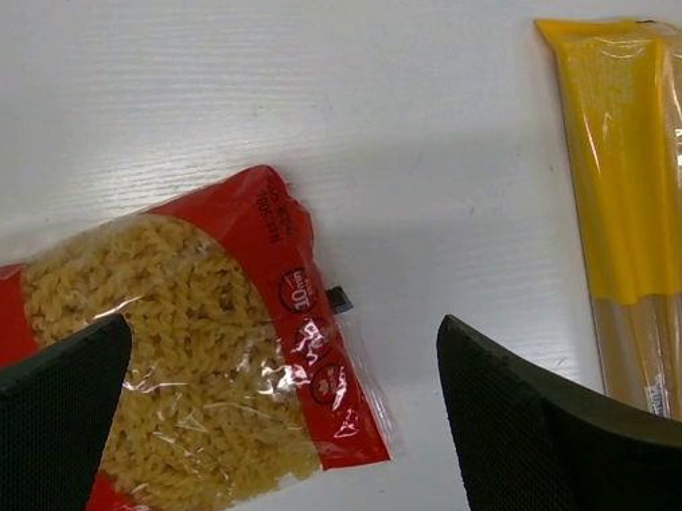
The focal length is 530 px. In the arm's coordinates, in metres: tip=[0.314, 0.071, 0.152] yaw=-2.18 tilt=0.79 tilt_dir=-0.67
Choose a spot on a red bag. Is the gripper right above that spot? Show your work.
Red bag: pixel (242, 397)
Spot straight below the gripper: (276, 280)
Gap right in the image ≈ -0.017 m
Gap up in the image ≈ -0.059 m
Image right, in the arm's axes = (cos(yaw), sin(yaw)) = (cos(-2.18), sin(-2.18)) = (-0.572, -0.820)
Image up, in the arm's axes = (-sin(yaw), cos(yaw)) = (0.820, -0.572)
Move = gap right × image right + gap up × image up = -0.017 × (-0.572, -0.820) + (-0.059) × (0.820, -0.572) = (-0.039, 0.048) m
New position = tip + move = (0.314, 0.071) + (-0.039, 0.048) = (0.275, 0.119) m
Distance to move = √((-0.039)² + 0.048²) = 0.062 m
Lined up (within 0.02 m)? 0.062 ≥ 0.02, so no
